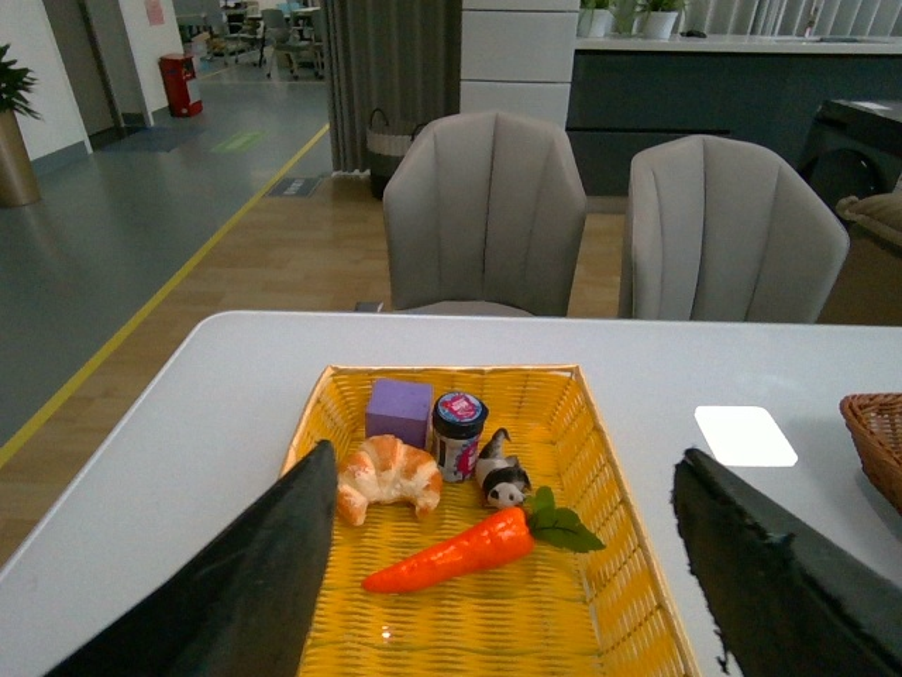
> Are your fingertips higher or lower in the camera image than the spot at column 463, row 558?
In the camera image, the fingertips appear higher than the spot at column 463, row 558.
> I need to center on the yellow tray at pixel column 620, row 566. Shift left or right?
The answer is right.
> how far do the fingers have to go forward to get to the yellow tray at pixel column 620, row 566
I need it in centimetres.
About 20.6 centimetres.
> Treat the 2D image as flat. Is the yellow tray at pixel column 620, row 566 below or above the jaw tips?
The yellow tray at pixel column 620, row 566 appears below the jaw tips in the 2D image.
